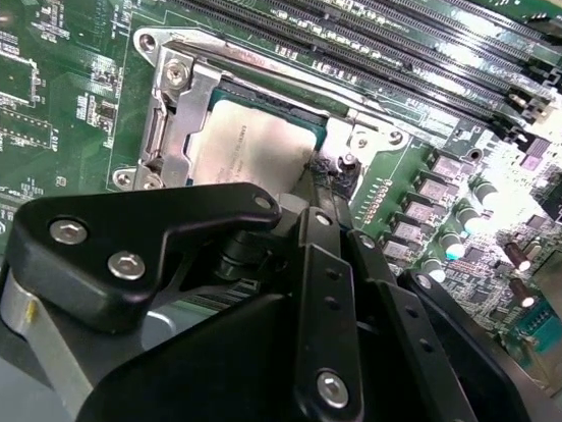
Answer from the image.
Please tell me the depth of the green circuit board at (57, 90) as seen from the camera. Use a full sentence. The green circuit board at (57, 90) sits 15.0cm from the camera.
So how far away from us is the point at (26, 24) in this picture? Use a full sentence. The point at (26, 24) has a depth from the camera of 13.8cm.
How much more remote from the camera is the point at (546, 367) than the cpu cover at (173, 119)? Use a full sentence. How much farther the point at (546, 367) is than the cpu cover at (173, 119) from the camera: 4.0cm.
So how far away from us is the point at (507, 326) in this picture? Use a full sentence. Seen from the camera, the point at (507, 326) lies at a depth of 19.8cm.
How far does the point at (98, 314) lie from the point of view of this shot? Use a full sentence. The image puts the point at (98, 314) at a depth of 6.8cm.
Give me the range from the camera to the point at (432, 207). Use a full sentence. The depth at the point at (432, 207) is 15.9cm.
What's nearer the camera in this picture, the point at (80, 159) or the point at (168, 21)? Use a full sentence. Of the point at (80, 159) and the point at (168, 21), the lower depth value goes to the point at (168, 21).
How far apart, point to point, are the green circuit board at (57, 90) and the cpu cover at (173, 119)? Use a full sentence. The estimated distance from the cpu cover at (173, 119) to the green circuit board at (57, 90) is 4.5cm.
